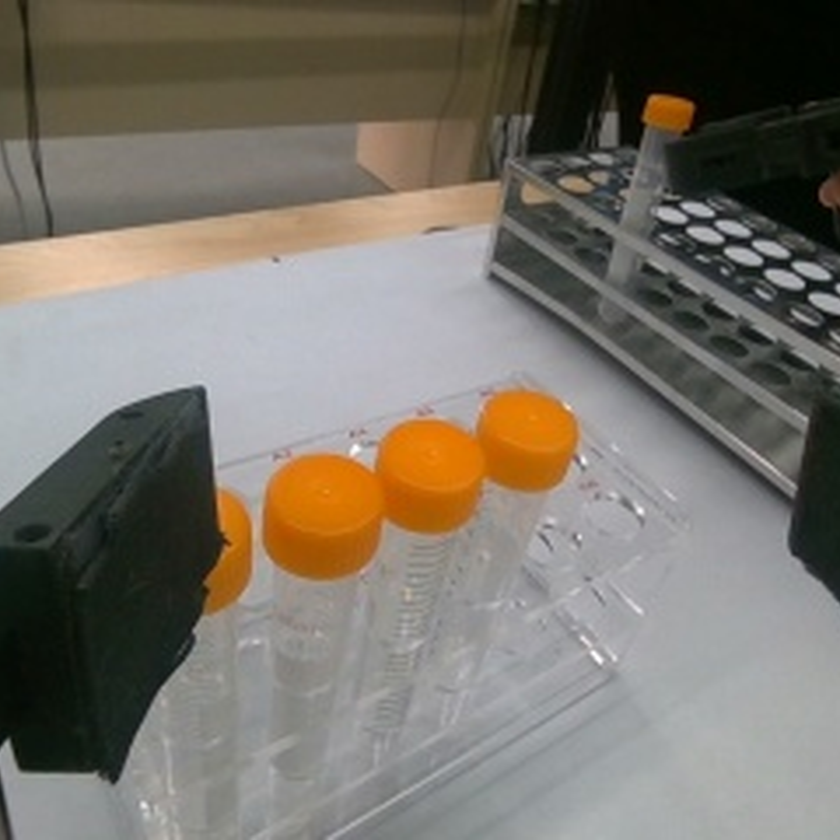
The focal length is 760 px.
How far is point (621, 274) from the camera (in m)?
0.383
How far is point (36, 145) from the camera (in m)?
1.367
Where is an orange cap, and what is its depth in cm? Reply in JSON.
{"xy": [320, 505], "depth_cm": 12.9}
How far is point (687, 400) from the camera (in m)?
0.359
